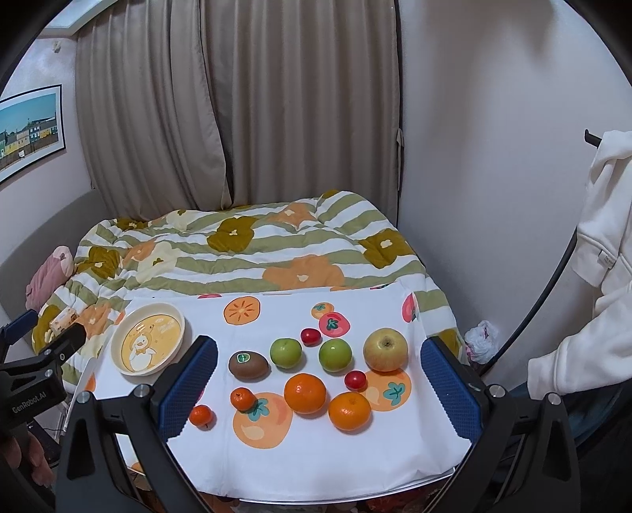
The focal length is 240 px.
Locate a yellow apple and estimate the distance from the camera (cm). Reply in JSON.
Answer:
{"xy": [386, 349], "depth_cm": 34.4}

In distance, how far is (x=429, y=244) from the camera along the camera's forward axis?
1146 mm

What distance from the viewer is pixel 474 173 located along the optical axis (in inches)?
27.66

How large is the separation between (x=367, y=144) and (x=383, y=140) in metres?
0.102

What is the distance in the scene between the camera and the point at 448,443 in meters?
0.240

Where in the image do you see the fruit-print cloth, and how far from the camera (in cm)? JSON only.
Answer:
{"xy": [316, 454], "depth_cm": 26.2}

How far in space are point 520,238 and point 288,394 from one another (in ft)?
2.438

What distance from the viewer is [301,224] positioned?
117.0 cm

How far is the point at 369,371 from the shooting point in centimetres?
37.0

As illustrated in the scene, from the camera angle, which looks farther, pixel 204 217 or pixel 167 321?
pixel 204 217

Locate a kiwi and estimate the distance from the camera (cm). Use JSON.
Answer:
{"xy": [249, 365], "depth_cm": 35.0}

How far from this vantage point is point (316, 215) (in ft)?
4.169

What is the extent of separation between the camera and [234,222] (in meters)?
1.123

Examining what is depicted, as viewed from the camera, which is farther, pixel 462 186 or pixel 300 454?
pixel 462 186

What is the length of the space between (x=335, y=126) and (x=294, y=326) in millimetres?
1194

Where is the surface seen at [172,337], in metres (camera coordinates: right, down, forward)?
(-0.295, 0.139, 0.420)

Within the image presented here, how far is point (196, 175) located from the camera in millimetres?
1190

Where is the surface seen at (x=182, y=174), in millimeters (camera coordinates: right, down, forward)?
(-833, -593, 1256)

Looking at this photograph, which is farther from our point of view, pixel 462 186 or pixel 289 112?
pixel 289 112

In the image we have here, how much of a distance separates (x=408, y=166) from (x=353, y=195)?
1.338 feet
